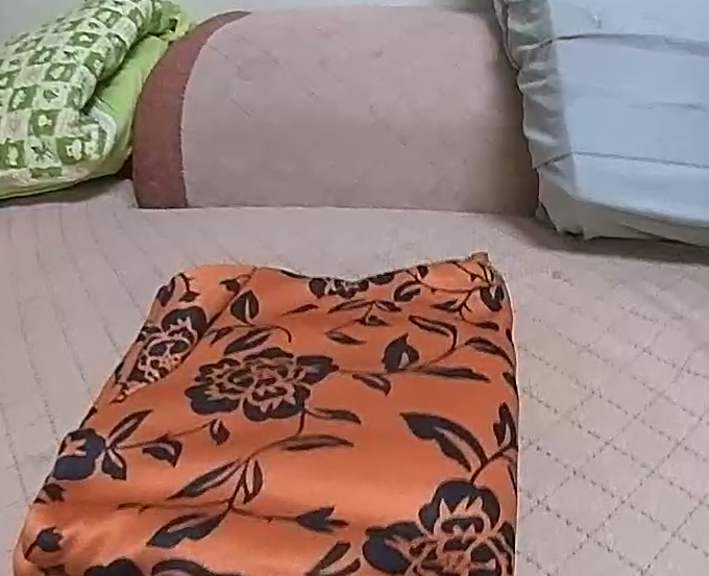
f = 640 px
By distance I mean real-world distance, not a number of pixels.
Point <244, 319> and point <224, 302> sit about 2.1cm from each other.
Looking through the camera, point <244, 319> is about 39.5cm away.
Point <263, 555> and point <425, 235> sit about 43.5cm from each other.
